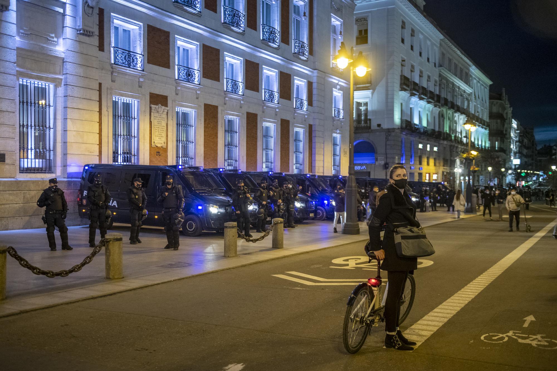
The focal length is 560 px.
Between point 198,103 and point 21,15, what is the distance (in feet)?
31.2

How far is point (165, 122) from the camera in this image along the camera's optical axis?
25062 millimetres

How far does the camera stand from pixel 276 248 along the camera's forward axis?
47.5 feet

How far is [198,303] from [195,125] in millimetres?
19548

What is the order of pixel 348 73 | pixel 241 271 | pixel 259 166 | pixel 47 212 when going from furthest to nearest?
1. pixel 348 73
2. pixel 259 166
3. pixel 47 212
4. pixel 241 271

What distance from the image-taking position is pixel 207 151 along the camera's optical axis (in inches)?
1089

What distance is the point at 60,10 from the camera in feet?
66.4

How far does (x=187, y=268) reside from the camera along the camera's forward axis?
1119 cm

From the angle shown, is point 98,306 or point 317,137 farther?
point 317,137

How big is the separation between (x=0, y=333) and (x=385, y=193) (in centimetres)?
466

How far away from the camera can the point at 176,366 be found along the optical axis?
5258mm

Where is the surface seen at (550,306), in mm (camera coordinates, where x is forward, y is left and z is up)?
(7719, -3776, -1686)

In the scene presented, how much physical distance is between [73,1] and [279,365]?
1908cm

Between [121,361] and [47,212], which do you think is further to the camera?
[47,212]

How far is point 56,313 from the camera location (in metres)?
7.39

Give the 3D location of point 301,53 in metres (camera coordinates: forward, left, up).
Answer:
(34.03, -1.42, 8.06)

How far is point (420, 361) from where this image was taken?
212 inches

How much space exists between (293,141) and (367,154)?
64.4 ft

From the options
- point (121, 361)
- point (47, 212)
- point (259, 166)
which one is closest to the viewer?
point (121, 361)

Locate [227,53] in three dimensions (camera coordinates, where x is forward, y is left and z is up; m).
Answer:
(28.66, 2.60, 6.81)

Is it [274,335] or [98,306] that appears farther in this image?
[98,306]

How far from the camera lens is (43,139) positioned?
2025 cm

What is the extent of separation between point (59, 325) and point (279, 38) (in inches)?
1085
